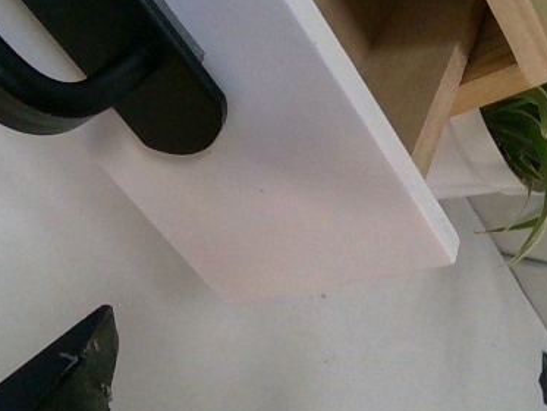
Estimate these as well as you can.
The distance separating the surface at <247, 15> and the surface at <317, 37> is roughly 0.015 meters.
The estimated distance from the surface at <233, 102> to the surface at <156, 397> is 0.207 meters.
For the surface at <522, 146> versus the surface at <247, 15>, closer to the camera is the surface at <247, 15>.
